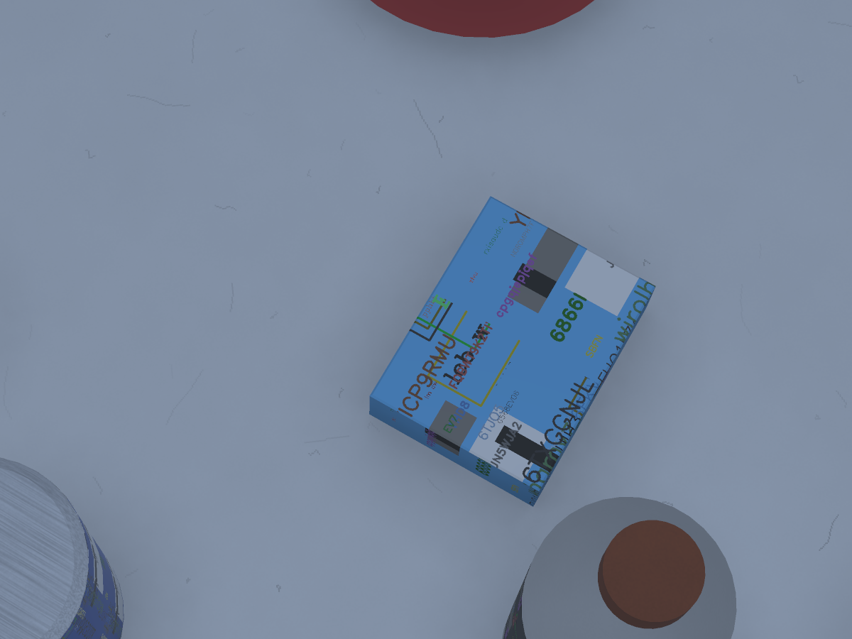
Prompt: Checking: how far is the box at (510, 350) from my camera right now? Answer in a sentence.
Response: It's 0.762 metres away.

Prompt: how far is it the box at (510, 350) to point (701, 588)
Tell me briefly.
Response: Somewhere around 0.190 metres.

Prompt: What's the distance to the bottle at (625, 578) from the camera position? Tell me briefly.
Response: Maybe 0.590 metres.

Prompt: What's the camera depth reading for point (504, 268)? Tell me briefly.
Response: Approximately 0.771 metres.

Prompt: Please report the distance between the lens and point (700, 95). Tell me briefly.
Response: 0.826 metres or so.

